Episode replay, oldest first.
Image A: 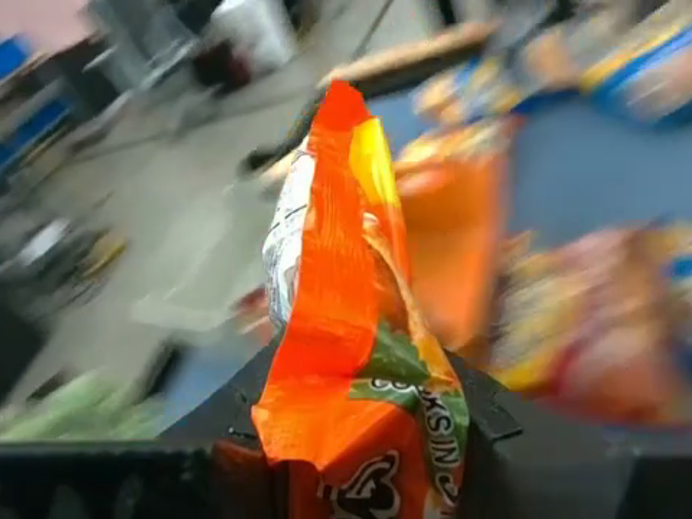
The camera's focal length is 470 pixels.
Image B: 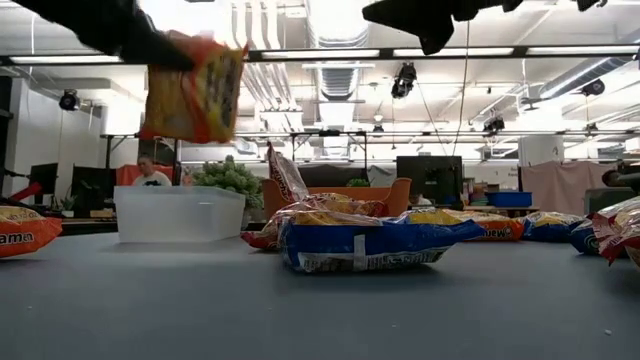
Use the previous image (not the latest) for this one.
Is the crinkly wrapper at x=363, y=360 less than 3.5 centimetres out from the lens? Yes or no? No.
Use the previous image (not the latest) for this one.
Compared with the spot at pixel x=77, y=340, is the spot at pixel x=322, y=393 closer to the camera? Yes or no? Yes.
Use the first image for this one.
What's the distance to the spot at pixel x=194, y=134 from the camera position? 372 centimetres.
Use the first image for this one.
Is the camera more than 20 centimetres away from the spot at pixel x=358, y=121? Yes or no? No.
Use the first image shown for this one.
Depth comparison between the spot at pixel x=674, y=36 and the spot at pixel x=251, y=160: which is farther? The spot at pixel x=251, y=160.
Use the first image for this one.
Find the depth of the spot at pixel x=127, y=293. 239 centimetres.
